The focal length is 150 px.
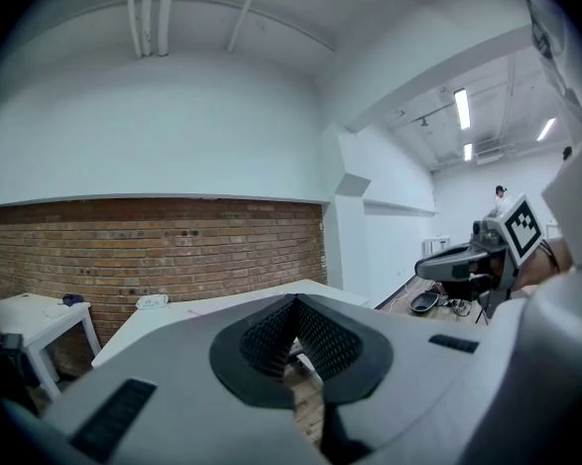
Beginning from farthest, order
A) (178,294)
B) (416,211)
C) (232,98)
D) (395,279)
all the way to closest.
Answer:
(416,211)
(395,279)
(232,98)
(178,294)

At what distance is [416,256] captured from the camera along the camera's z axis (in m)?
2.80

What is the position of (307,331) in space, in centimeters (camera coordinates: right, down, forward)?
(1.1, 6.7, 9.1)

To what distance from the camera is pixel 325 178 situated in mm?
1295

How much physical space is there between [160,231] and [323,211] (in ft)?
4.28

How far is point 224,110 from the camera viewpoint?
33.68 inches

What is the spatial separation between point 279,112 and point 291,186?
72.4 cm

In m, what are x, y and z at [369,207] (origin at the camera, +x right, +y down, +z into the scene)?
(1.070, -0.331, 1.877)

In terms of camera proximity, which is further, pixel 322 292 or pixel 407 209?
pixel 407 209

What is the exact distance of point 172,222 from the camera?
801mm

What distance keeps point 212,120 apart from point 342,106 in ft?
3.98

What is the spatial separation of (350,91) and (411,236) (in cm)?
299.6

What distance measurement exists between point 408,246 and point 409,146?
8.540 feet

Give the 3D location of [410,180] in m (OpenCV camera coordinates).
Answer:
(2.598, -1.085, 2.589)

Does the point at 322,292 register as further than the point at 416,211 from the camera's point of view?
No

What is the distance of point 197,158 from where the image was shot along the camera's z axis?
0.77 metres

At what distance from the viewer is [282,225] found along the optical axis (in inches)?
46.92

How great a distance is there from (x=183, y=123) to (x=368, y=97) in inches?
58.05

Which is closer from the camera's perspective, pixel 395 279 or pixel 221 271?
pixel 221 271

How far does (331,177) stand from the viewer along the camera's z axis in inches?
48.89

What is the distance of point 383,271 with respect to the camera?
6.424 feet

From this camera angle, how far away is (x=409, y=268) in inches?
99.87

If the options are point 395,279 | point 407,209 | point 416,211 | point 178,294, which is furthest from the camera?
point 416,211
